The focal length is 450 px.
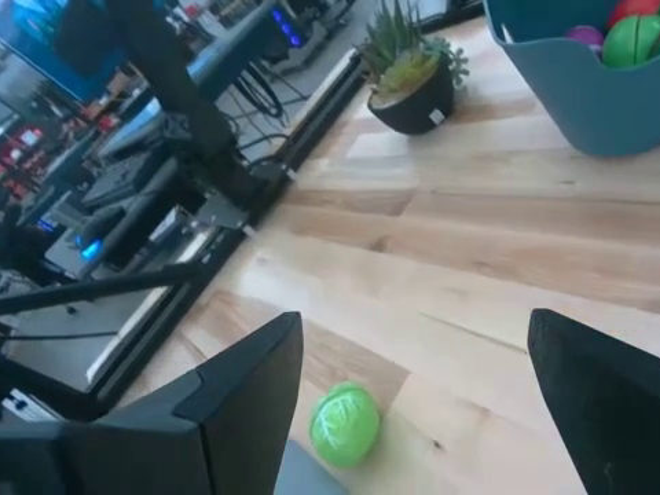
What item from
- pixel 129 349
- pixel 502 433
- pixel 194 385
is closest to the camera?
pixel 194 385

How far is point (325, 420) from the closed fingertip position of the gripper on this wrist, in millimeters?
205

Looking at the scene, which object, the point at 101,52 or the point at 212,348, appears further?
the point at 101,52

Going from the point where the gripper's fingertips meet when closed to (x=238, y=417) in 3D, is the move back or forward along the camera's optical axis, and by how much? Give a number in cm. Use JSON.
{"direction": "back", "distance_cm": 3.7}

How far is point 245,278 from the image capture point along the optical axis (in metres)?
0.59

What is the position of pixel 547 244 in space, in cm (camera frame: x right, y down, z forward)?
(15.6, -0.2, 30.5)

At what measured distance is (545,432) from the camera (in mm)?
231

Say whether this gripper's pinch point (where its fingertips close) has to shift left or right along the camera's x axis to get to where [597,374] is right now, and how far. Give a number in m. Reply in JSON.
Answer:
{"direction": "right", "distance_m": 0.025}

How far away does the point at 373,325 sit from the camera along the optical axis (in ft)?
1.23

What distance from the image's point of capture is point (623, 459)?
67 mm

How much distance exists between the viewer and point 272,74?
5098 mm

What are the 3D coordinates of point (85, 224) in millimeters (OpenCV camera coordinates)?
(-542, -51, 1051)

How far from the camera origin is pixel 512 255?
320 millimetres

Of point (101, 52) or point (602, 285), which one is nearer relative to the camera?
point (602, 285)

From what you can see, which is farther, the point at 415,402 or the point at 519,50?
the point at 415,402

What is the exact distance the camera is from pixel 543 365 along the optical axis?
0.09 m

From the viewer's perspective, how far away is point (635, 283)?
9.65 inches

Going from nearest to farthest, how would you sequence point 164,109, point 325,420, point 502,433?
point 502,433, point 325,420, point 164,109

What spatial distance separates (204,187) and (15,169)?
3677 millimetres

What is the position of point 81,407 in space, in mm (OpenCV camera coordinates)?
(-308, 200, 584)

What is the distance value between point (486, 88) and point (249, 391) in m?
0.50

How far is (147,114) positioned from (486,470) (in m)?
1.16

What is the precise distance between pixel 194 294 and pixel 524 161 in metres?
0.47

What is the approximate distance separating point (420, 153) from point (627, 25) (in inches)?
8.97

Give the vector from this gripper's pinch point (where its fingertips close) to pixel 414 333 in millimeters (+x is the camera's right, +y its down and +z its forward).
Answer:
(44, 47, 231)

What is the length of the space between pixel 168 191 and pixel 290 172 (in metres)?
0.41

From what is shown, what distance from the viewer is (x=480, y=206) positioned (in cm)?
37.6
